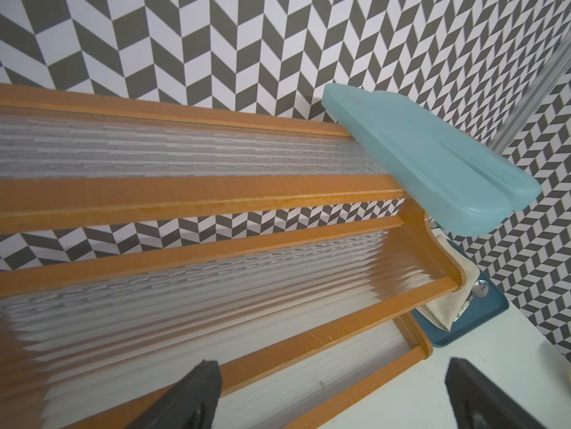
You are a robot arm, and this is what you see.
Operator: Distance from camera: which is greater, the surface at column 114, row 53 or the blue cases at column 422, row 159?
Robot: surface at column 114, row 53
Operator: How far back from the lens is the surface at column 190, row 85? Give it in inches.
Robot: 10.6
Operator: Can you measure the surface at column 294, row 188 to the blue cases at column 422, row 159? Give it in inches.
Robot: 4.3
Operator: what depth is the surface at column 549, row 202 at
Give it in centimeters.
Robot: 48.5
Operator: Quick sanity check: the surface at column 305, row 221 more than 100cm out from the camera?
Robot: nope
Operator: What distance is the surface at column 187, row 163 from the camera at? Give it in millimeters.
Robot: 142
